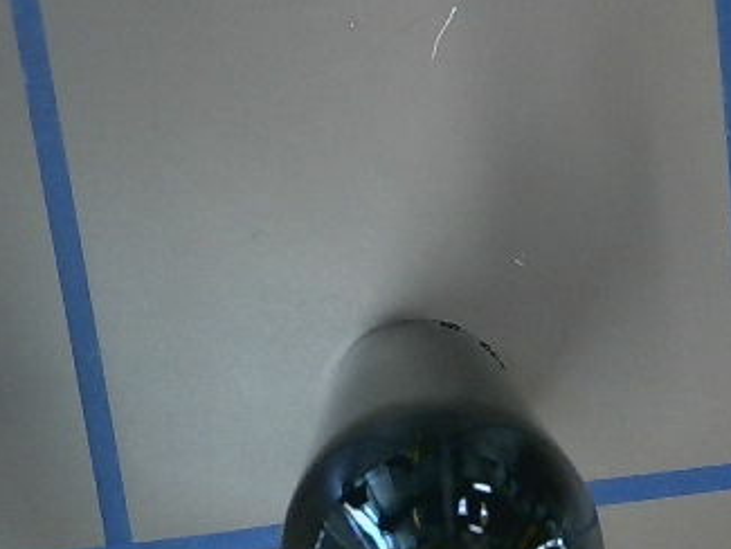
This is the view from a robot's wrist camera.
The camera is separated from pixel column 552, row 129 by 0.365 m.
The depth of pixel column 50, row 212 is 0.374 m.
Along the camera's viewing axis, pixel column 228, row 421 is 0.382 m out.
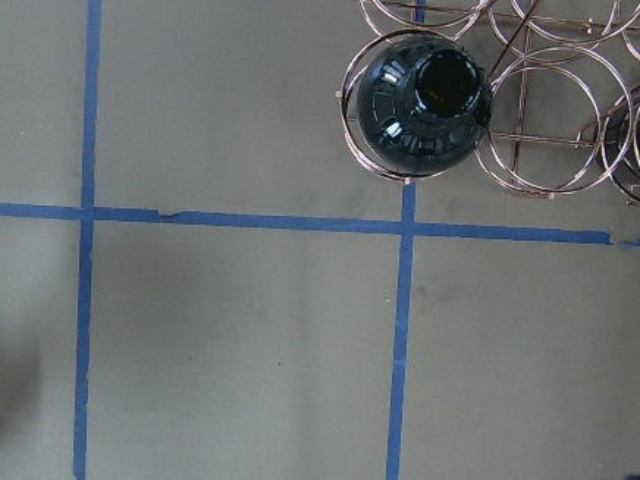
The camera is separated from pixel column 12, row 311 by 0.542 m.
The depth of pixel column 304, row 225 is 0.521 m.
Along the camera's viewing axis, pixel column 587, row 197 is 0.503 m out.
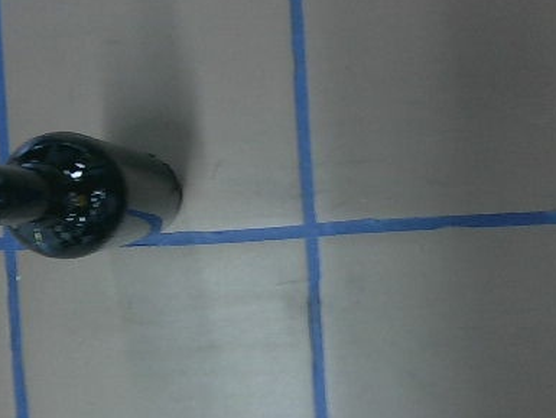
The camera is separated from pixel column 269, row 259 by 0.518 m.
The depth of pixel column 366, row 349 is 0.514 m.
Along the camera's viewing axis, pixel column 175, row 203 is 0.506 m out.
